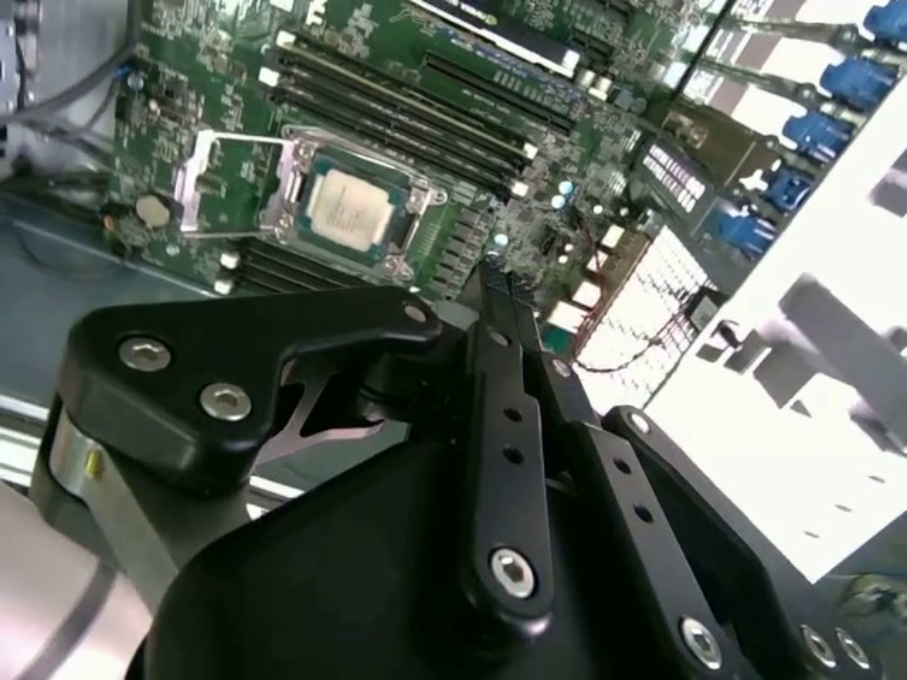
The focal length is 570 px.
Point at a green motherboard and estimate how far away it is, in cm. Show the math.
Position in the image: (309, 142)
Endpoints: (115, 153), (631, 153)
Span in pixels = 631 − 115 = 516 px
Actual span ≈ 30.5 cm
Distance from the camera = focal length × actual span ÷ span in pixels = 570 × 30.5 ÷ 516 = 33.7 cm
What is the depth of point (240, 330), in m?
0.09
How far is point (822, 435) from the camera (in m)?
0.46
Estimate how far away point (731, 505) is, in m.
0.10
